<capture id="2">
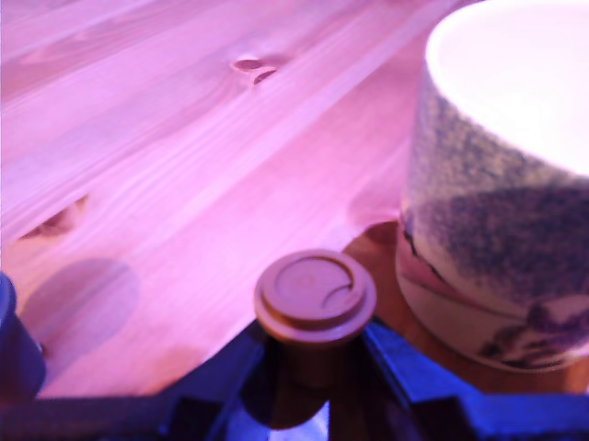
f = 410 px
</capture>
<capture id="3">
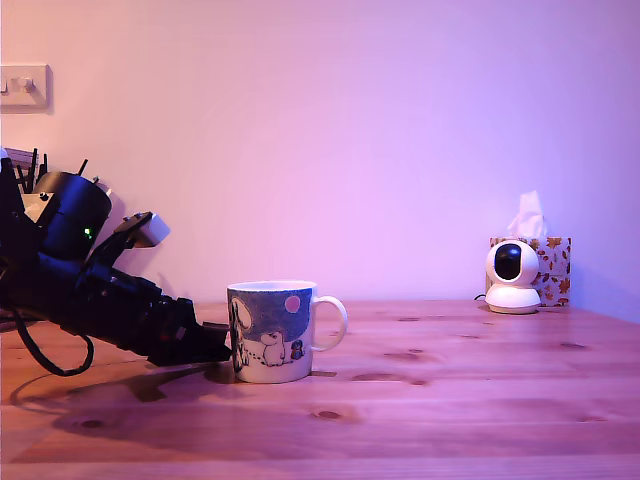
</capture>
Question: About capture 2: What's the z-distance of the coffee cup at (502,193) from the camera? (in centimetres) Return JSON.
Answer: {"result_cm": 8.1}

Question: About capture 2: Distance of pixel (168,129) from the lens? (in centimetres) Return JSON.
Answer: {"result_cm": 20.8}

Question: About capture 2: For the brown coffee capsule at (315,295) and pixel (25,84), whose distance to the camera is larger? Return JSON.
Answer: {"result": "pixel (25,84)"}

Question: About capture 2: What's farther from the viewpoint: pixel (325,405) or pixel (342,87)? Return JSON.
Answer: {"result": "pixel (342,87)"}

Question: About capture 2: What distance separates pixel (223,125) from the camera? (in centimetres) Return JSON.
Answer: {"result_cm": 21.0}

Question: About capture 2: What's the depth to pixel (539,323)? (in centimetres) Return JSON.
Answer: {"result_cm": 10.1}

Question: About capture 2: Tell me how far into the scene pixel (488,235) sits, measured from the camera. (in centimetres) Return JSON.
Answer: {"result_cm": 9.0}

